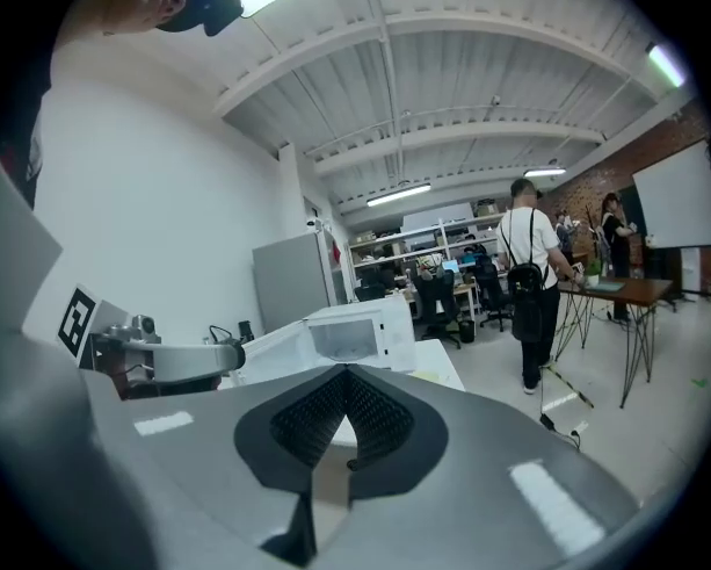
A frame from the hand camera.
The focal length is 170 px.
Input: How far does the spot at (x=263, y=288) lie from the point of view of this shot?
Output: About 114.7cm.
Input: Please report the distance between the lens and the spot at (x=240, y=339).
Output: About 101.5cm.
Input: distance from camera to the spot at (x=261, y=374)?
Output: About 46.2cm.
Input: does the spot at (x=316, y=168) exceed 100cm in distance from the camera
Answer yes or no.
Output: Yes.
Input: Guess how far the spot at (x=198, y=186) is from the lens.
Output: About 82.8cm.
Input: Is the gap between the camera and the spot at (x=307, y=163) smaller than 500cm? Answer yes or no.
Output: Yes.
